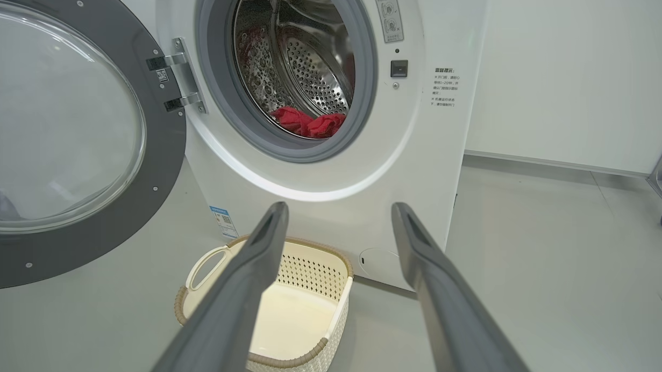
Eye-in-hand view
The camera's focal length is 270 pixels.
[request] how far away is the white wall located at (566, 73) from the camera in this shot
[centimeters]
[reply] Around 71.1 cm.
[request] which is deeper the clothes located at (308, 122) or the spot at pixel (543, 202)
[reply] The spot at pixel (543, 202).
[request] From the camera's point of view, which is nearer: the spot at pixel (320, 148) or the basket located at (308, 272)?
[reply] The spot at pixel (320, 148).
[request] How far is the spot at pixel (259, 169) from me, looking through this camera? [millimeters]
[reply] Around 558 mm.
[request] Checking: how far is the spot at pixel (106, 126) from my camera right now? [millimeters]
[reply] Around 385 mm.
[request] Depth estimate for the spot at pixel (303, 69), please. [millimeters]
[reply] Around 796 mm.
